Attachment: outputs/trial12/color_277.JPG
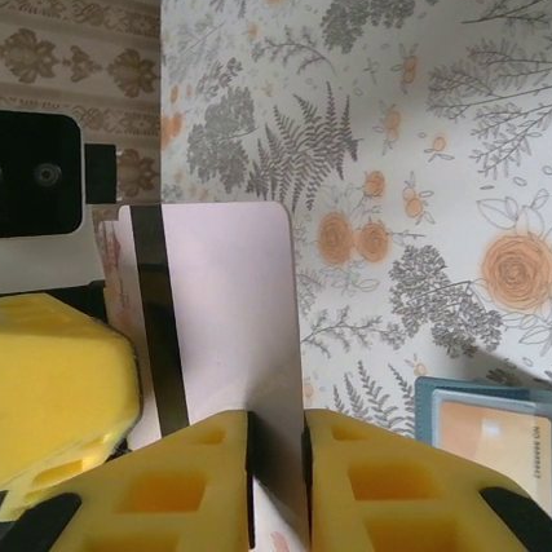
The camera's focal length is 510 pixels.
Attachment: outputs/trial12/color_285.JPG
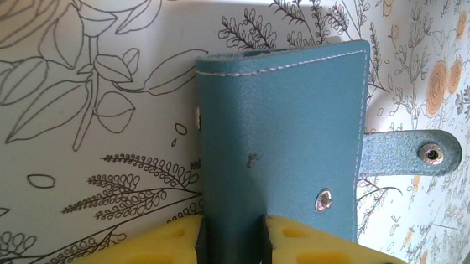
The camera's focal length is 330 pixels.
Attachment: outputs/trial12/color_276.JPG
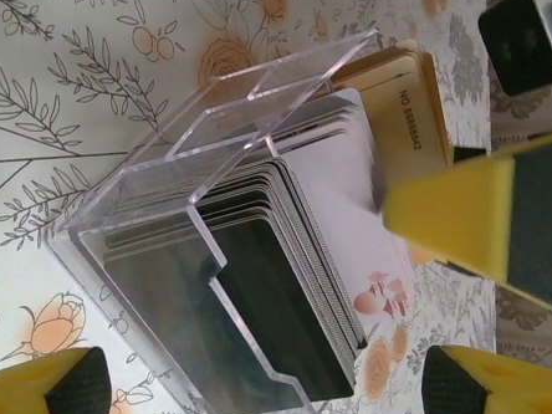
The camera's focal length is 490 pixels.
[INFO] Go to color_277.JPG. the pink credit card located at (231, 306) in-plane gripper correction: Left by 0.3 inches / up by 0.9 inches.
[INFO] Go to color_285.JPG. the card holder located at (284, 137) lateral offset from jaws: Right by 0.5 inches.
